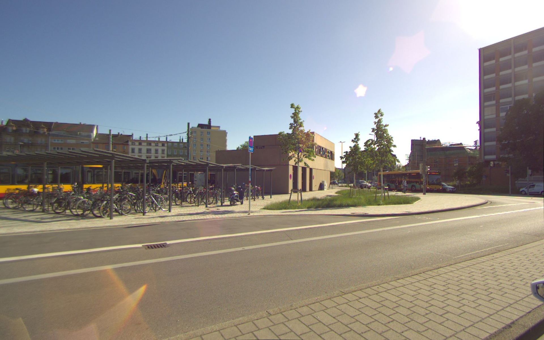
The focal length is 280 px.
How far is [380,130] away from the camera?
1884 cm

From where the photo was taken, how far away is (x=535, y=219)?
9787 millimetres

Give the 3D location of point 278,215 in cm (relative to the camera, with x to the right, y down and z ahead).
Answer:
(18, 164, 1091)

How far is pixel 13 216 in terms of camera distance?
1077 cm

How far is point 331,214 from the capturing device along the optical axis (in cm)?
1131

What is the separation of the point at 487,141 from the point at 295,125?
84.3m

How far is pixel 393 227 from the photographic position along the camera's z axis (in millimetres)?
8548

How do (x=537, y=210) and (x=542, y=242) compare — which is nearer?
(x=542, y=242)

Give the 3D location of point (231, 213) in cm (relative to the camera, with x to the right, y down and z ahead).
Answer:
(-175, 163, 1136)

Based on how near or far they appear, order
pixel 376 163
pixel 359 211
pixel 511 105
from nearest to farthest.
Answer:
pixel 359 211 < pixel 376 163 < pixel 511 105

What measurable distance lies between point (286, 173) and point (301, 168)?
18.7 feet

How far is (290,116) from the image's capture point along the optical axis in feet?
54.7

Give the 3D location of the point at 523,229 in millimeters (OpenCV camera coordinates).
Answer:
(6970, 1556, 7807)

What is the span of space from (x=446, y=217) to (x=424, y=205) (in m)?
4.12

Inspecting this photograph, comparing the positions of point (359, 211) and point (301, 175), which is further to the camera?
point (301, 175)

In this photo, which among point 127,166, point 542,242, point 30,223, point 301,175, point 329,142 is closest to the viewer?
point 542,242

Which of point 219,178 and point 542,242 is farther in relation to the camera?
point 219,178

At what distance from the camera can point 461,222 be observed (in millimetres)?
9231

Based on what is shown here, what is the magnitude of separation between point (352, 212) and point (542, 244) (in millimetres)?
6326

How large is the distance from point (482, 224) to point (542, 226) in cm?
147

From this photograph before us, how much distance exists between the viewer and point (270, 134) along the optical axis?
39.3m

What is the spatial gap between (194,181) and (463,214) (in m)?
23.4

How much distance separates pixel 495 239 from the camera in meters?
6.66
